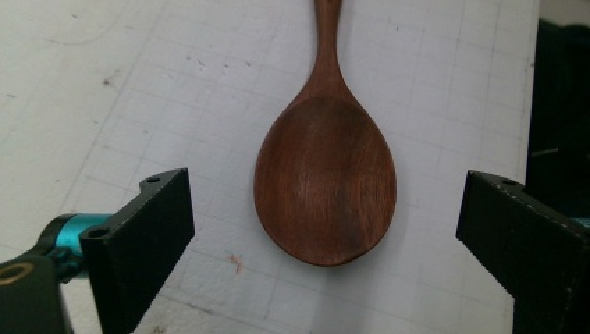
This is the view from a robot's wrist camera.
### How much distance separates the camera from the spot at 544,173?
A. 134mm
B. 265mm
B

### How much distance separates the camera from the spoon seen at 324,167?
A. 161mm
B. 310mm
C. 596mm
A

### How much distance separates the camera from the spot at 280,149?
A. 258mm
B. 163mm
B

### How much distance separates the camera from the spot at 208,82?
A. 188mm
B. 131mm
A

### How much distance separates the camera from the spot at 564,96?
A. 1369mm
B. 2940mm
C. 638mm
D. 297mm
D

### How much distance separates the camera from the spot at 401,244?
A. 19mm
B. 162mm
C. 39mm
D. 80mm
B

